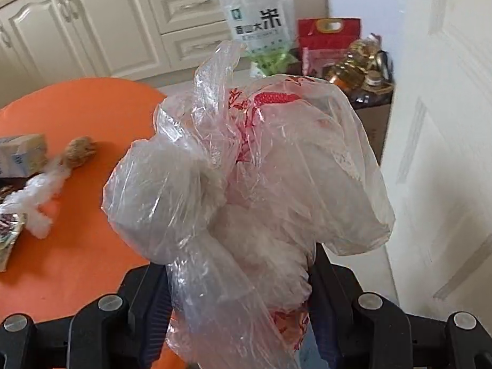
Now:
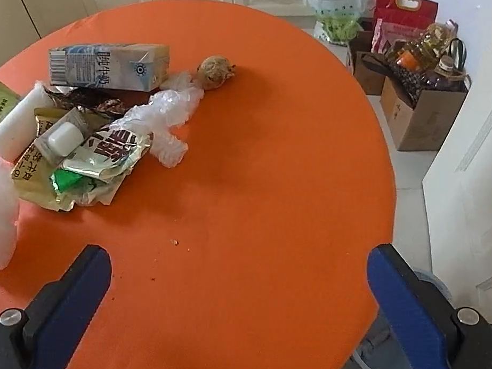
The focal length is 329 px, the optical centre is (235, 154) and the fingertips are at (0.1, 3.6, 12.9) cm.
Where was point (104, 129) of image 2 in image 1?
out of view
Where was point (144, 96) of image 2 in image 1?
[24, 181]
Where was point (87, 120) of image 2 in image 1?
out of view
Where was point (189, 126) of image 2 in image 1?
[57, 202]
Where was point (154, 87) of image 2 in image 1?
[33, 172]
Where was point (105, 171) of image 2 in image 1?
out of view
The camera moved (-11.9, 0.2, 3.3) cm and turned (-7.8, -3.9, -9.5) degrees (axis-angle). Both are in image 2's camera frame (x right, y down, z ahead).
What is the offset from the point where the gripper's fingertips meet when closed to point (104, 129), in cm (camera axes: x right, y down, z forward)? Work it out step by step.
In image 1: out of view, so can't triangulate
Estimated depth: about 24.7 cm
Right of the camera: about -10.5 cm
Down from the camera: about -2.0 cm
From the fingertips = (right, down, depth) - fingertips = (-10.5, -2.0, 24.7) - (0.1, 3.6, 12.9) = (-10.6, -5.6, 11.8) cm
Between the fingers? no
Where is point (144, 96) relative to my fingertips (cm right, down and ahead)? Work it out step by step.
In image 1: (24, 181)
Lens distortion: too large to triangulate
Estimated depth: about 28.7 cm
Right of the camera: about -8.3 cm
Down from the camera: about -5.3 cm
From the fingertips = (right, down, depth) - fingertips = (-8.3, -5.3, 28.7) - (0.1, 3.6, 12.9) = (-8.4, -8.9, 15.8) cm
Between the fingers? no
